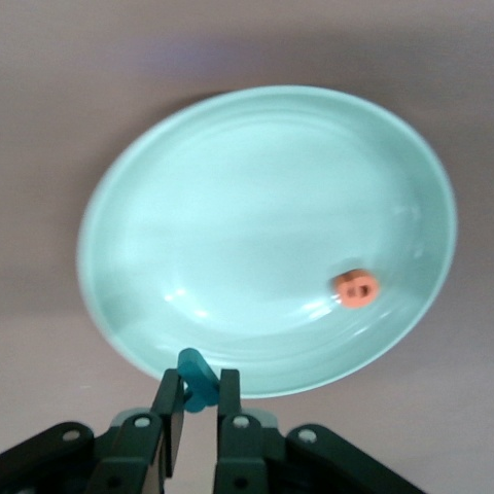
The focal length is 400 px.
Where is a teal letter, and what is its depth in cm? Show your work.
Position in the image: (198, 377)
Edge pixels: (192, 349), (204, 407)
Size in pixels = sqrt((204 - 192)**2 + (407 - 349)**2) = 59 px
True size ~ 2.3 cm
Distance = focal length * true size / size in pixels = 400 * 2.3 / 59 = 15.6 cm
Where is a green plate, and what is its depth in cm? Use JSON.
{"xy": [207, 206], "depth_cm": 21.2}
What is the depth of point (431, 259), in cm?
22.2
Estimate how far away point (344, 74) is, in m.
0.184
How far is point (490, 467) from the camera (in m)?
0.394
